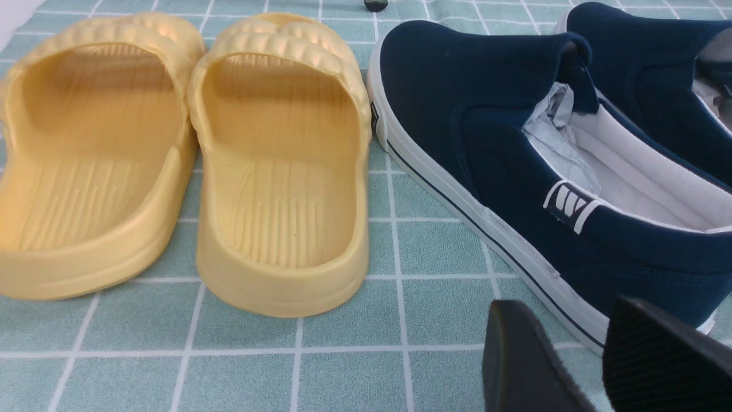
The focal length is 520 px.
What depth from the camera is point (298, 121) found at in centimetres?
31.5

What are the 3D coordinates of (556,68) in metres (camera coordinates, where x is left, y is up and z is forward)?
(-0.087, 0.067, 0.240)

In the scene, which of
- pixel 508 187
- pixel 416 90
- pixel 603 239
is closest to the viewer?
pixel 603 239

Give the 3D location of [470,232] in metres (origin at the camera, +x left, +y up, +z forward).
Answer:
(-0.055, -0.011, 0.280)

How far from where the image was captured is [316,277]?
21.9 centimetres

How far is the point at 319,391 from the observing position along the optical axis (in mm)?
213

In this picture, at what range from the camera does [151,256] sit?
23.9 centimetres

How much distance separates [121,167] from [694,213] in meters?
0.275

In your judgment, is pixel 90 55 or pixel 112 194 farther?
pixel 90 55

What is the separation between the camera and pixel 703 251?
0.184m

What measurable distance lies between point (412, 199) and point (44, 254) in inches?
7.07

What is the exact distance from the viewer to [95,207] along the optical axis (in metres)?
0.251

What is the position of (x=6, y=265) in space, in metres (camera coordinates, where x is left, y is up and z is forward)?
(0.147, -0.022, 0.210)

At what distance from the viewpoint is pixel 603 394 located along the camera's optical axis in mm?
219

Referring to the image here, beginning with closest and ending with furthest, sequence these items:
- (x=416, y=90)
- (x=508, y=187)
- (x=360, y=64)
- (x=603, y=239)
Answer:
(x=603, y=239)
(x=508, y=187)
(x=416, y=90)
(x=360, y=64)

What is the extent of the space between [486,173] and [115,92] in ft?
0.728

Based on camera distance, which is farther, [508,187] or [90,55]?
[90,55]

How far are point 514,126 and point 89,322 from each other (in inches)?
8.39

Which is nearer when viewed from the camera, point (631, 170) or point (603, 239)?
point (603, 239)

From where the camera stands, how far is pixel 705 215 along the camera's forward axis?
22.0 centimetres

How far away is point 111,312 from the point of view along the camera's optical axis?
0.768ft

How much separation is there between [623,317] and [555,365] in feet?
0.092

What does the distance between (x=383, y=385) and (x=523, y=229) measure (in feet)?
0.315
